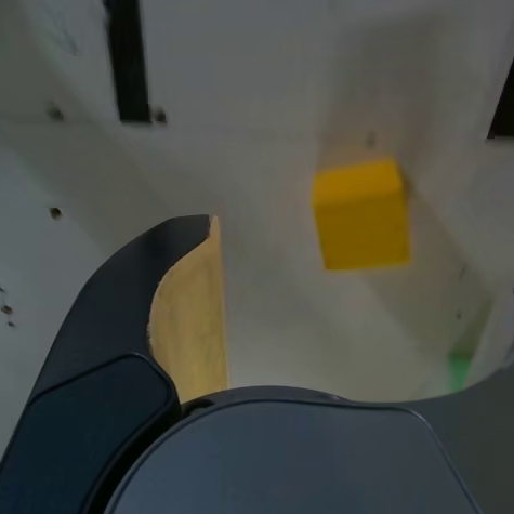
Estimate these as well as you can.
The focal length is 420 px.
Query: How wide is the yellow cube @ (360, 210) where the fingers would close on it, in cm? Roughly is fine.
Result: 4
